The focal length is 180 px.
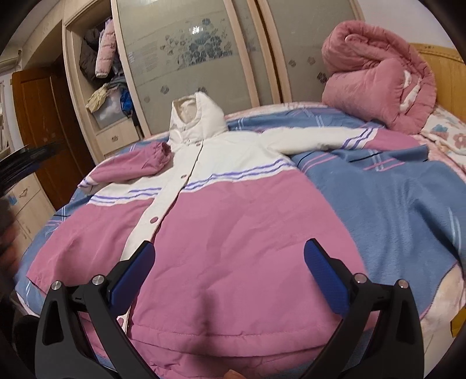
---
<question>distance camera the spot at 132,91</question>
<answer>970 mm</answer>
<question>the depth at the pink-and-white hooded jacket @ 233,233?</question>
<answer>207 mm</answer>
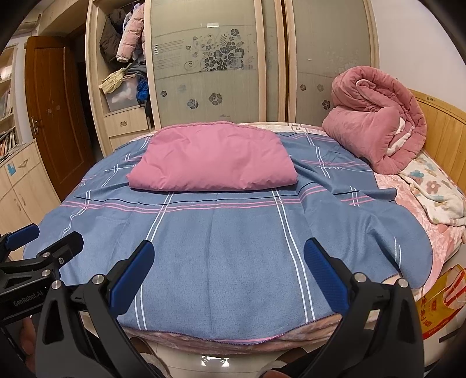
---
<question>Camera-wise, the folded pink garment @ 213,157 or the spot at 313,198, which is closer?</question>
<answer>the spot at 313,198</answer>
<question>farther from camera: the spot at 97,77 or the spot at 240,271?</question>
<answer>the spot at 97,77</answer>
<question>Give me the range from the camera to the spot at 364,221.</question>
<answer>349 mm</answer>
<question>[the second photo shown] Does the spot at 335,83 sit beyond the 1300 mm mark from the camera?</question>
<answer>nope</answer>
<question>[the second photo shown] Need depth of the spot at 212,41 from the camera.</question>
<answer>891 mm</answer>
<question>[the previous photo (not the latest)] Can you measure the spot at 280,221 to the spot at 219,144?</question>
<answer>370 mm</answer>
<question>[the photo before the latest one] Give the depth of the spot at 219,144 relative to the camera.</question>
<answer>519 mm</answer>
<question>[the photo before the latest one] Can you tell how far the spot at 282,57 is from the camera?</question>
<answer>882 mm</answer>
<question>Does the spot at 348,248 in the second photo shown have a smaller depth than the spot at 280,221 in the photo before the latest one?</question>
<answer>nope</answer>
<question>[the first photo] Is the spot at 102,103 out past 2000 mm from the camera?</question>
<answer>nope</answer>
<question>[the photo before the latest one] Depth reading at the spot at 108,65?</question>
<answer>860 mm</answer>
